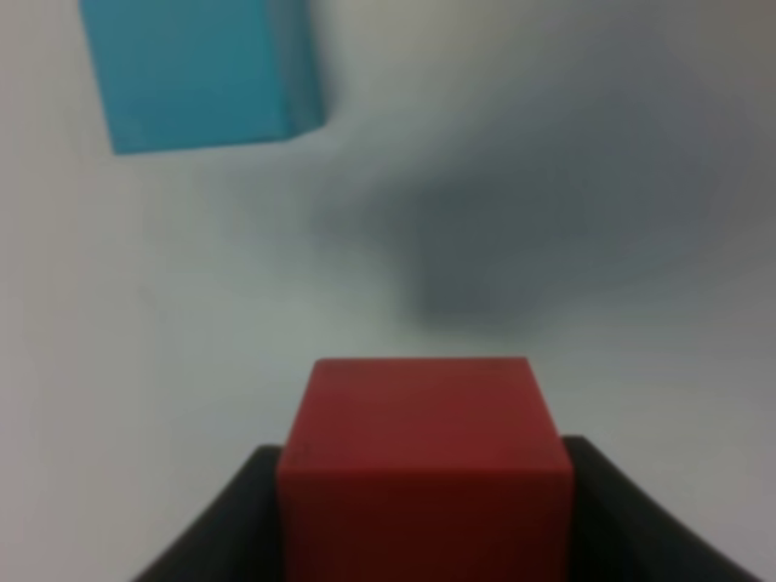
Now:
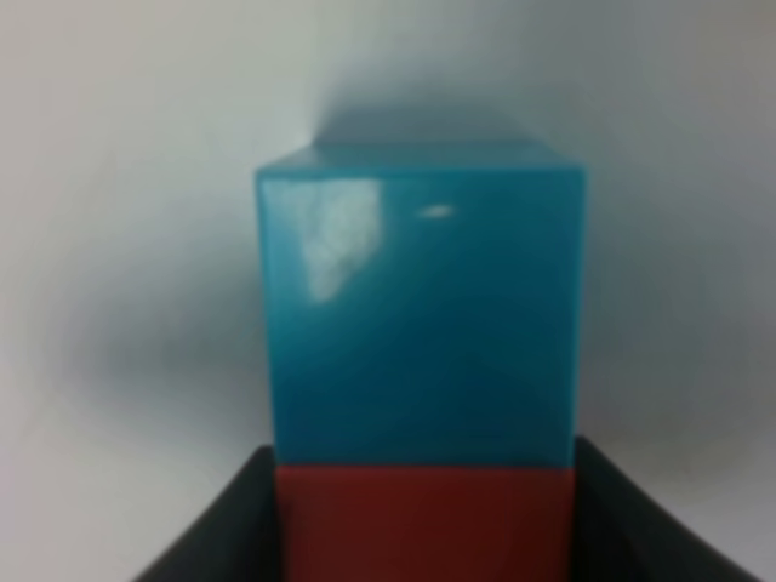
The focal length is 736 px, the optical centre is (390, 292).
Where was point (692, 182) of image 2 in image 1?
[409, 33]
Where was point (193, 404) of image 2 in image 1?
[103, 212]
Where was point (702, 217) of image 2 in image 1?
[418, 57]
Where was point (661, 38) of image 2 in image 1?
out of view
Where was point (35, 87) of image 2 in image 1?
out of view
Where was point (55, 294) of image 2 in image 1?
[9, 138]
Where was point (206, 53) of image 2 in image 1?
out of view
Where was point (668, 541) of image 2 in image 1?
on the gripper
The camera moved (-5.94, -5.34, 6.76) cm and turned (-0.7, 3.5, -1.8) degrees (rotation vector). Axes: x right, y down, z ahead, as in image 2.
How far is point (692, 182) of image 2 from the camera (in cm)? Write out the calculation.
In image 1: (409, 33)
Lens distortion: small
Corrected for the turn = (409, 33) rotated by (0.7, -3.5, 1.8) degrees = (372, 23)
Disparity in x = 372 − 692 = -320 px
Pixels from centre = 372 − 390 = -18 px
Depth = (focal length × move right − pixels from centre × move ahead) ÷ disparity = (736 × (-5.94) − (-18) × 6.76) ÷ (-320) = (-4371.84 − (-121.68)) ÷ (-320) = -4250.16 ÷ (-320) = 13.3 cm
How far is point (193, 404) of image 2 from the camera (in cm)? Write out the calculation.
In image 1: (103, 212)
Lens distortion: small
Corrected for the turn = (103, 212) rotated by (0.7, -3.5, 1.8) degrees = (52, 191)
Disparity in y = 191 − 404 = -213 px
Pixels from centre = 191 − 292 = -101 px
Depth = (focal length × move down − pixels from centre × move ahead) ÷ disparity = (736 × (-5.34) − (-101) × 6.76) ÷ (-213) = (-3930.24 − (-682.76)) ÷ (-213) = -3247.48 ÷ (-213) = 15.2 cm
